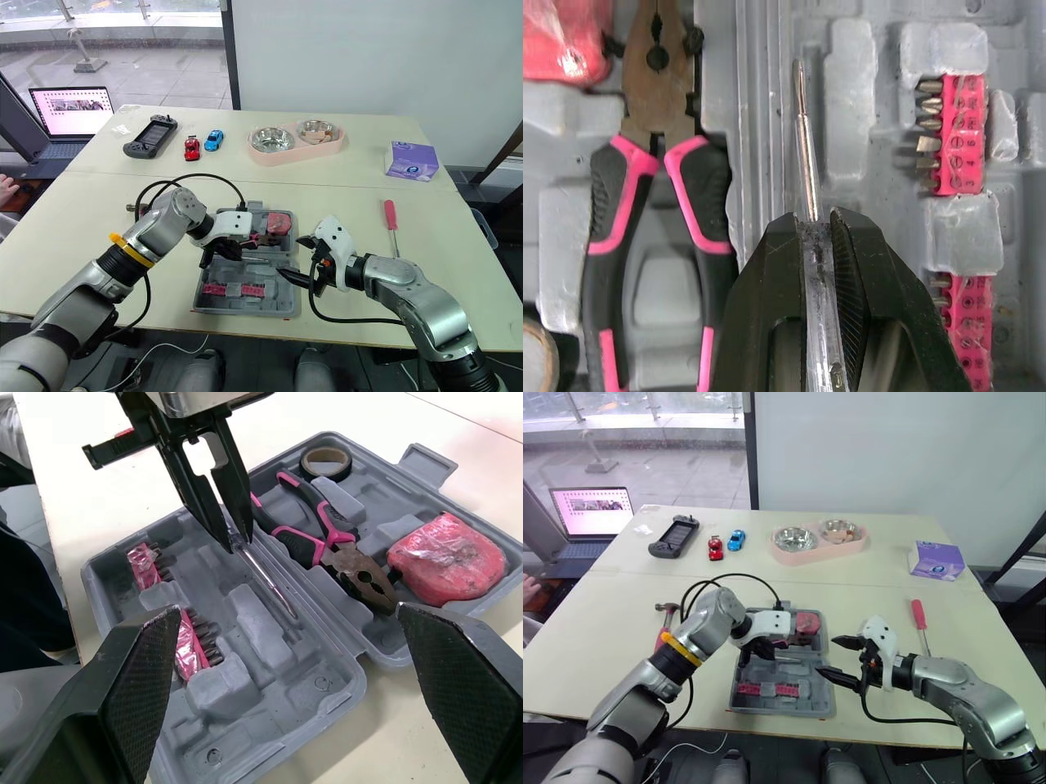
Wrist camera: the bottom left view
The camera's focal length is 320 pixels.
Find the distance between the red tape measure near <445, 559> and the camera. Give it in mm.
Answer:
189 mm
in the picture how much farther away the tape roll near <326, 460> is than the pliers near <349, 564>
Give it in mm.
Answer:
71 mm
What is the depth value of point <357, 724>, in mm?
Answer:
165 mm
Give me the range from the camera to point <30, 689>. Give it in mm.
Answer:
325 mm
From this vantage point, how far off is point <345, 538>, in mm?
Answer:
215 mm
